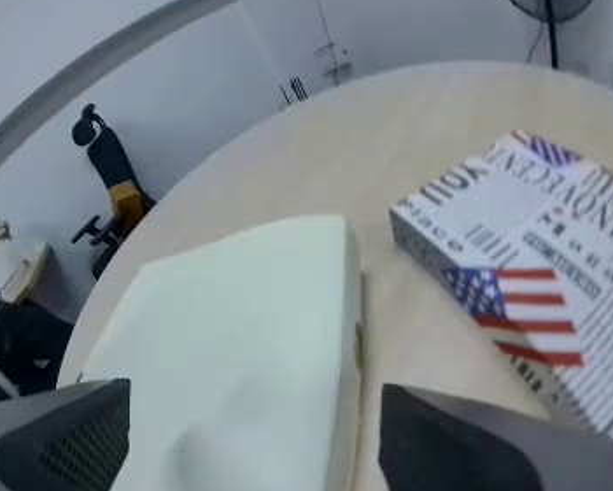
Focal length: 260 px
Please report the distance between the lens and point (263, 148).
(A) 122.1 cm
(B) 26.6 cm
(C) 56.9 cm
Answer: C
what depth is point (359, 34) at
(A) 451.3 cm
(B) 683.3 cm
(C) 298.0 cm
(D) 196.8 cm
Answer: D
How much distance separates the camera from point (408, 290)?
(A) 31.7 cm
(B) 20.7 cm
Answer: B
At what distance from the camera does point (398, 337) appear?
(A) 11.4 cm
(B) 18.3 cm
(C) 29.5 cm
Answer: B
